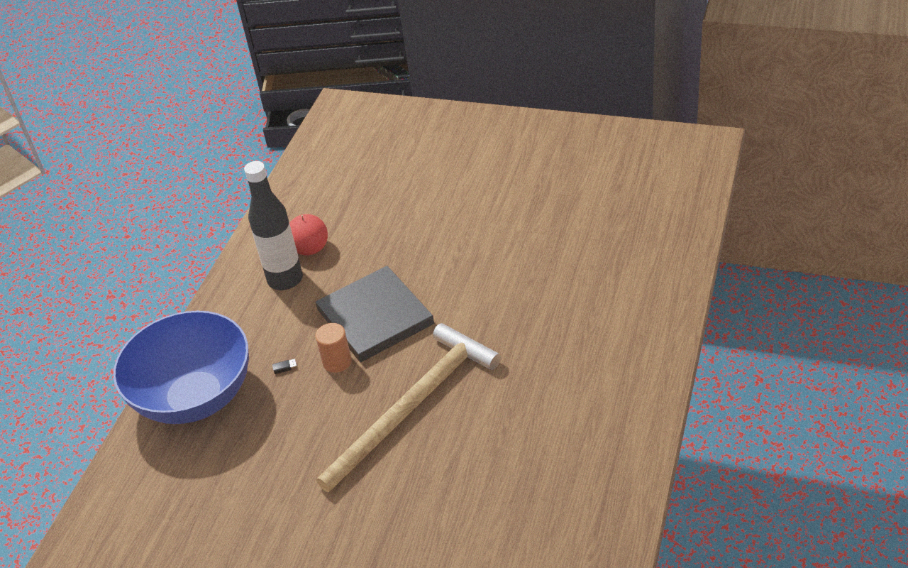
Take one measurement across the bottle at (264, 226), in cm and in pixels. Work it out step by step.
Actual size ≈ 5.8 cm
Endpoints: (252, 230), (288, 220)
Size in pixels = √((288 - 252)² + (230 - 220)²) = 37 px
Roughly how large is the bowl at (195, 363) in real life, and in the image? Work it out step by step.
Actual size ≈ 19.8 cm
Endpoints: (117, 390), (248, 346)
Size in pixels = √((248 - 117)² + (390 - 346)²) = 138 px
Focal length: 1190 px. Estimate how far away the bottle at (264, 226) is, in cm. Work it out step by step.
Distance from the camera = focal length · actual size / size in pixels = 1190 · 5.8 / 37 = 186.5 cm
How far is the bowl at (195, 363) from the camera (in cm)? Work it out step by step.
Distance from the camera = focal length · actual size / size in pixels = 1190 · 19.8 / 138 = 170.7 cm
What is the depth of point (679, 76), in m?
2.787
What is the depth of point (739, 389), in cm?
275.3
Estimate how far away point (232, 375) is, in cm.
178.1
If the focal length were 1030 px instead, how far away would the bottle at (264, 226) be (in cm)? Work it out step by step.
Distance from the camera = focal length · actual size / size in pixels = 1030 · 5.8 / 37 = 161.5 cm
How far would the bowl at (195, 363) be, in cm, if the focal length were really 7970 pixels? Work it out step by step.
Distance from the camera = focal length · actual size / size in pixels = 7970 · 19.8 / 138 = 1143.5 cm
